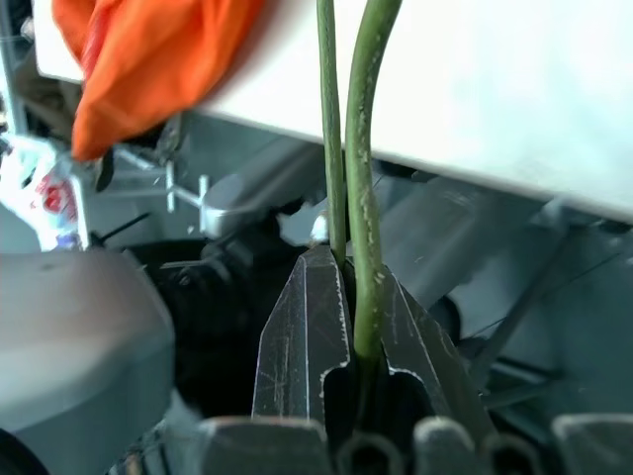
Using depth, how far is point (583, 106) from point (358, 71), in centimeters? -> 10.6 centimeters
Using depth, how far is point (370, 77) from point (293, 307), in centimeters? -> 4.0 centimeters
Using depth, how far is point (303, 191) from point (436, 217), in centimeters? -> 22.4 centimeters
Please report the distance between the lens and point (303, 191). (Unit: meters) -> 0.530 meters
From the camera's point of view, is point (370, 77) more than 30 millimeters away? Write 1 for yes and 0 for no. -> 1
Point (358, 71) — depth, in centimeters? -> 6.2 centimeters
